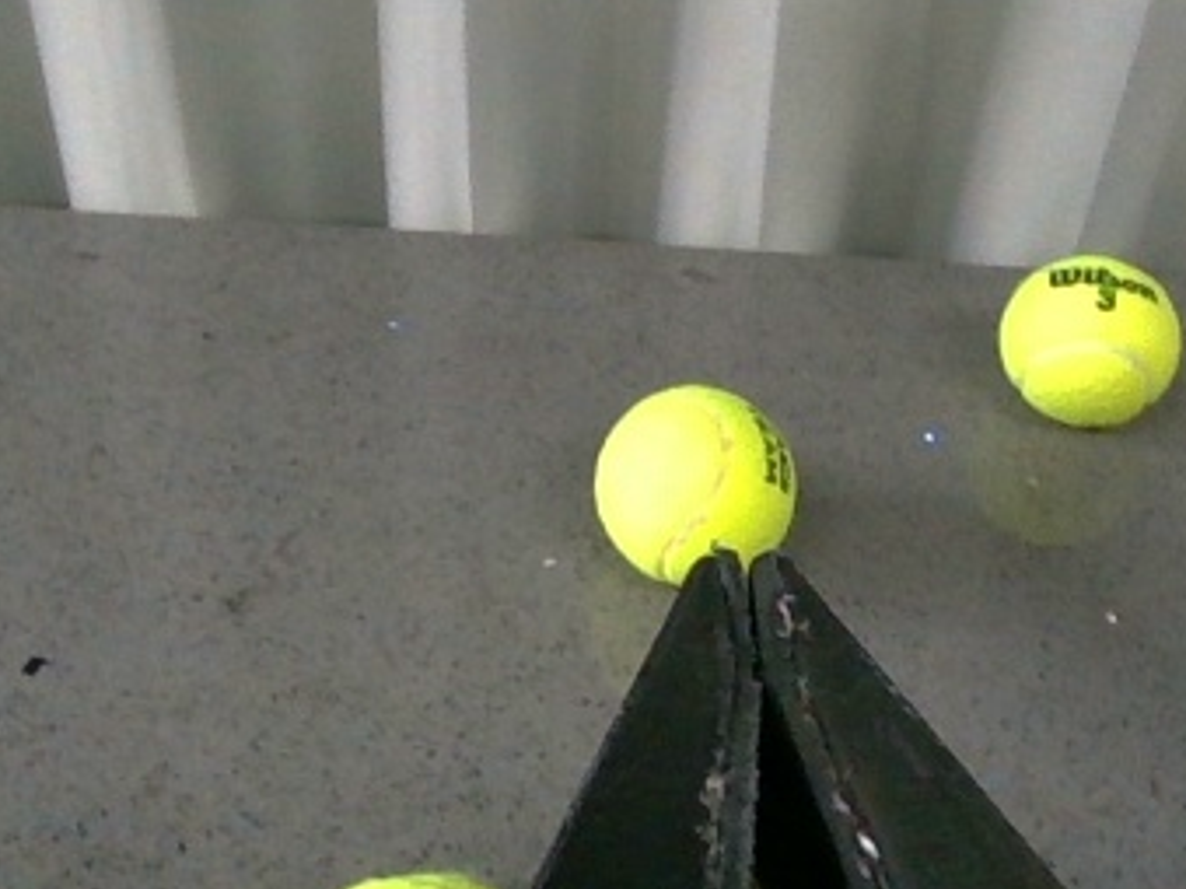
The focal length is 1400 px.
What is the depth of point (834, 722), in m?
0.08
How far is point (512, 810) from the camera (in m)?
0.40
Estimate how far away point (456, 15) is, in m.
0.60
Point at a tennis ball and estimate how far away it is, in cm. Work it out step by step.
Location: (697, 481)
Edge pixels: (598, 509), (789, 451)
Apparent size = sqrt((789 - 598)**2 + (509 - 451)**2) = 200 px
Real size ~ 6.5 cm
Distance = focal length * real size / apparent size = 1400 * 6.5 / 200 = 45.5 cm
